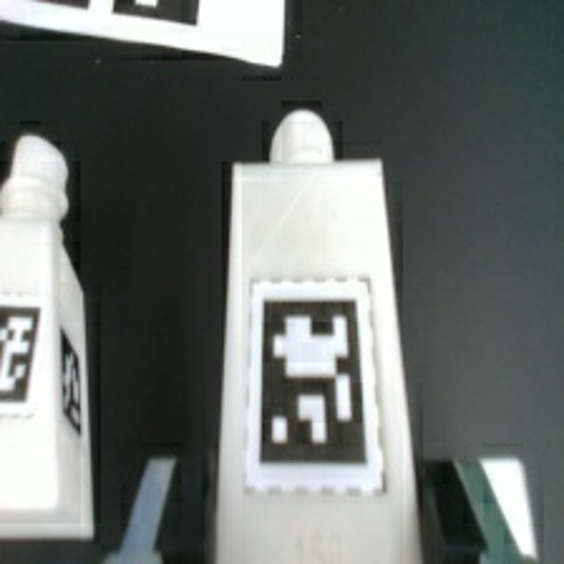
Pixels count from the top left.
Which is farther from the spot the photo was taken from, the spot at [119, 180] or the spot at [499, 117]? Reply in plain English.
My answer is the spot at [499, 117].

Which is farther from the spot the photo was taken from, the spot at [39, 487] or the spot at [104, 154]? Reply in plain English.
My answer is the spot at [104, 154].

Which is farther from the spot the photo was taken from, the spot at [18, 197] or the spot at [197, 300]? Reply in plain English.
My answer is the spot at [197, 300].

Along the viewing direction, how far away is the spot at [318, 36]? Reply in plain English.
It's 22 cm away.

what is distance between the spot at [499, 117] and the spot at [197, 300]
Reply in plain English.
Just about 17 cm.

